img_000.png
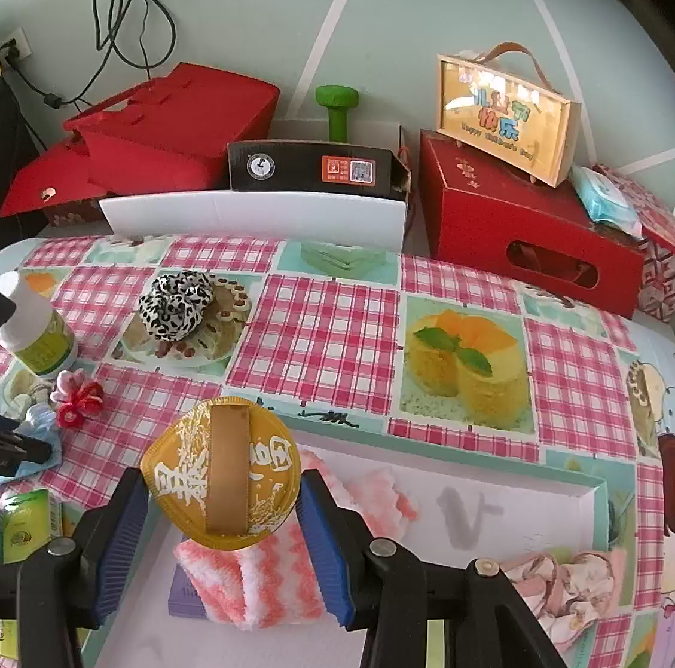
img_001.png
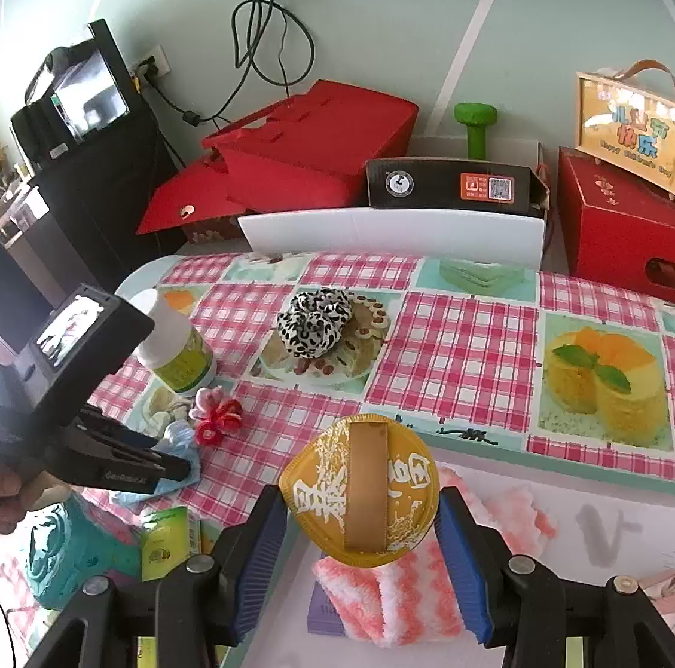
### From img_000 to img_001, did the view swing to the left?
yes

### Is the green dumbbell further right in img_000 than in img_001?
no

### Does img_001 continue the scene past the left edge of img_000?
yes

